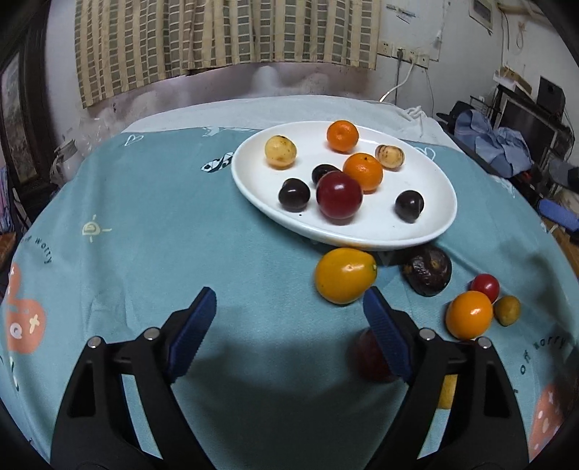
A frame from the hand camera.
Between the spot at pixel <109, 147> and the spot at pixel <199, 253>, the one that lies farther from the camera is the spot at pixel <109, 147>.
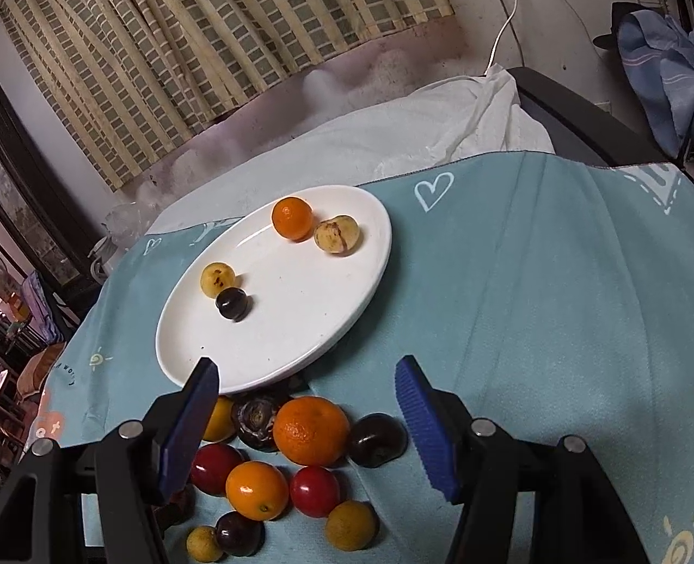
Between the spot at pixel <448, 371> and the spot at pixel <188, 168>, the one that lies farther from the camera is the spot at pixel <188, 168>.
